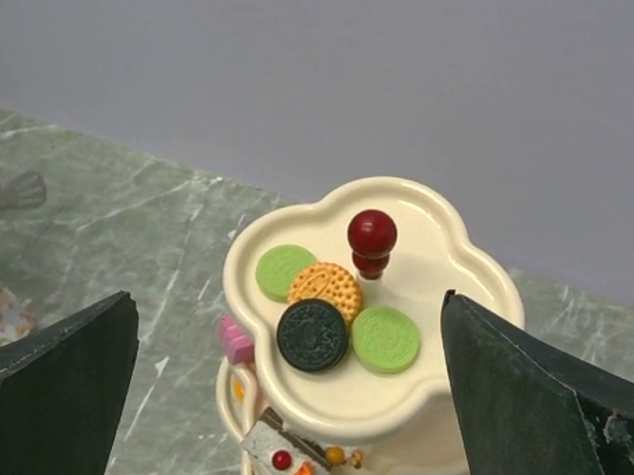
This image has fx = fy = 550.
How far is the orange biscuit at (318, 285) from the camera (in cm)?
36.1
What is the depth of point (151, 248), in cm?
68.3
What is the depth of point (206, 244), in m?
0.694
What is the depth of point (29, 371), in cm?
9.3
